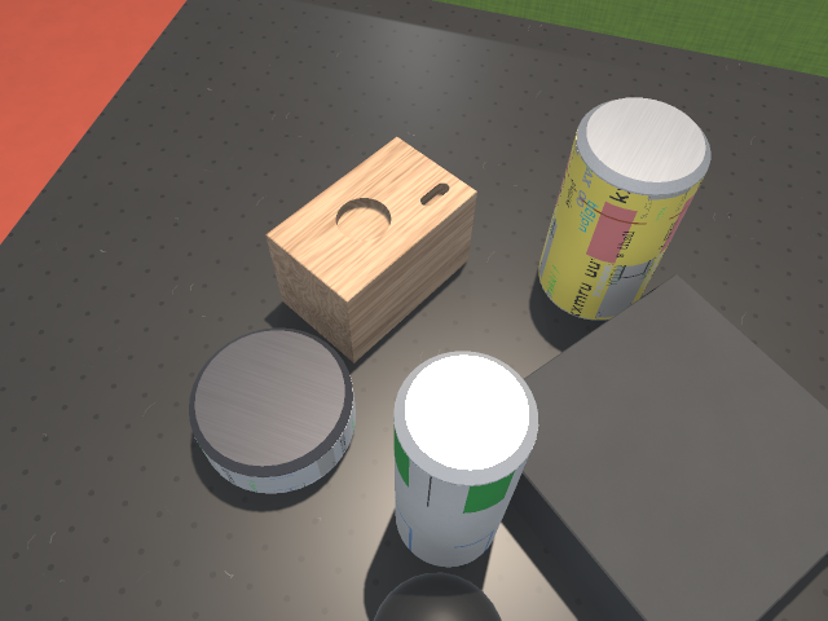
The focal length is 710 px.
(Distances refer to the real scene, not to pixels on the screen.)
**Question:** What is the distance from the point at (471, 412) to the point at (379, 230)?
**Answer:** 17 centimetres

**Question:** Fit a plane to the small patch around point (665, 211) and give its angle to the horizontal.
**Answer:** 90 deg

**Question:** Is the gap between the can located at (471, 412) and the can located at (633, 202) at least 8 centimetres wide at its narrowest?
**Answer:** yep

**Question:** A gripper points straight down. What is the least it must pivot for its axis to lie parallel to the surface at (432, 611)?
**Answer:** 69 deg

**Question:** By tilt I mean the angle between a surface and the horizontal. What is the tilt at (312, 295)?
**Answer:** 90 deg

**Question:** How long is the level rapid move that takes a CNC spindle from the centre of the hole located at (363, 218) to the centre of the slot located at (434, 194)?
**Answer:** 4 centimetres

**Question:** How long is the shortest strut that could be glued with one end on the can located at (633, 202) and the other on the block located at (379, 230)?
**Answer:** 5 centimetres

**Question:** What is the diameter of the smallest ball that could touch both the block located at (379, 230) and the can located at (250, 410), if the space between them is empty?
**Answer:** 1 centimetre

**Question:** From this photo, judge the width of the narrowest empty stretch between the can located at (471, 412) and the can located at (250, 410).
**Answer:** 4 centimetres

